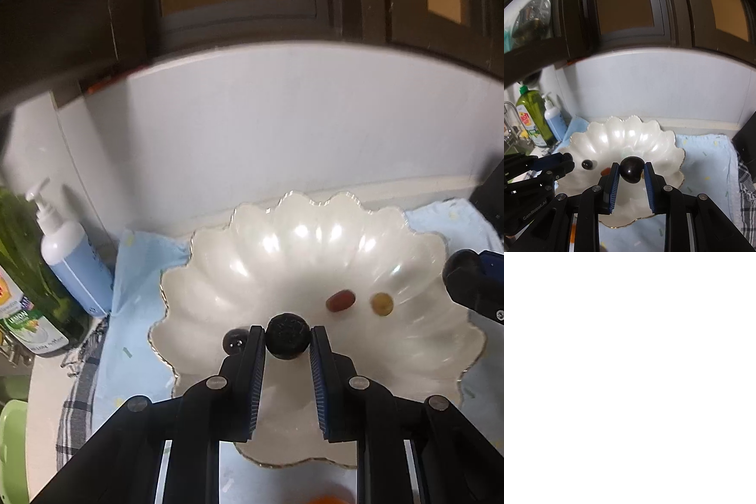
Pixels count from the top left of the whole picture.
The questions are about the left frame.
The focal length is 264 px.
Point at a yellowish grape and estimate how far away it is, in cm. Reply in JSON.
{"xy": [382, 303], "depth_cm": 24.6}
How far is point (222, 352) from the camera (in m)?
0.228
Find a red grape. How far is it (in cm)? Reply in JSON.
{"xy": [340, 300], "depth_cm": 25.7}
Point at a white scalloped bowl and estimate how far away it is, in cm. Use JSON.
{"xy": [213, 275], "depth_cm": 27.0}
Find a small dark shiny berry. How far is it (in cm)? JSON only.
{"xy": [234, 339], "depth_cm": 22.4}
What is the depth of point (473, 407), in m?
0.175
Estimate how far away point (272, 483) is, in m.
0.156
